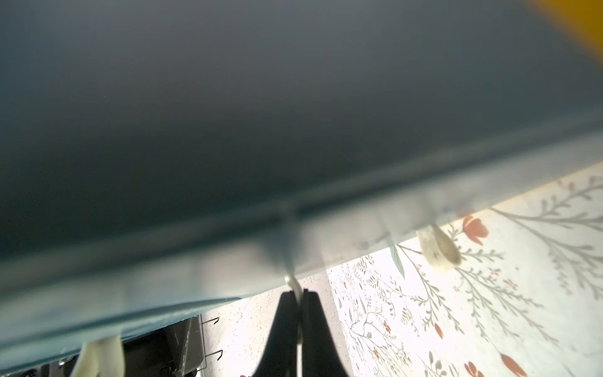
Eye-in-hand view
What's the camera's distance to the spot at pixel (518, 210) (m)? I'd say 0.103m.
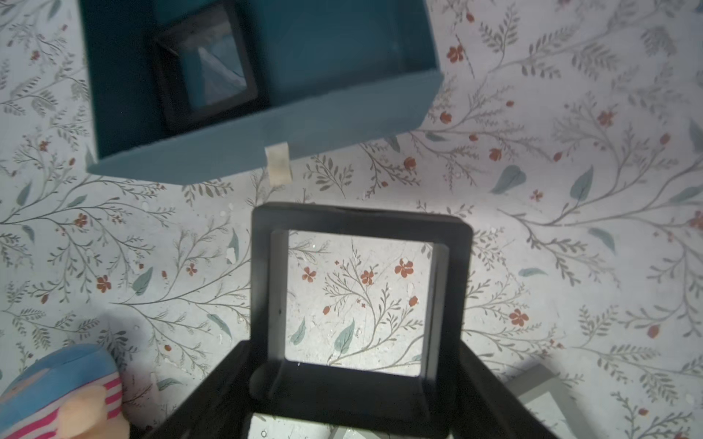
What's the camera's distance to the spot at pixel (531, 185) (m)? I'd say 0.225m.
